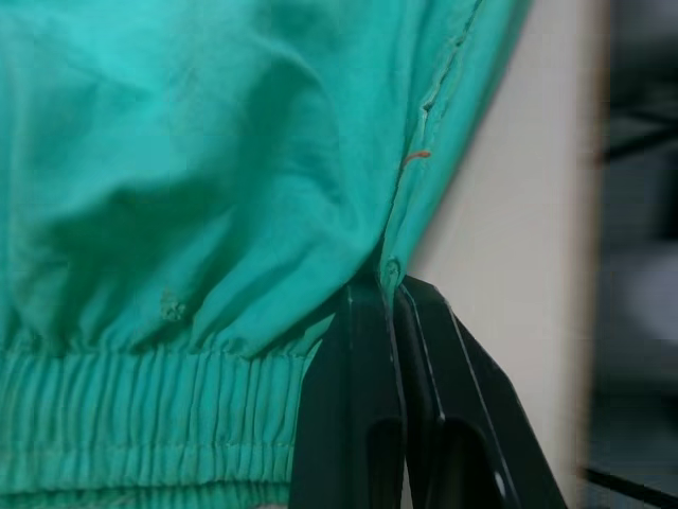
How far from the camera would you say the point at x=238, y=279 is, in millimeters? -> 93mm
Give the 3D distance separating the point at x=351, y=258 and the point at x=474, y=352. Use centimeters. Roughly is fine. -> 3cm
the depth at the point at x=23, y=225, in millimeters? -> 80mm
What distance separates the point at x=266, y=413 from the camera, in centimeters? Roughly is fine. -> 9cm
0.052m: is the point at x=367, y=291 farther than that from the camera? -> Yep
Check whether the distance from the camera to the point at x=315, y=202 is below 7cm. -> Nope
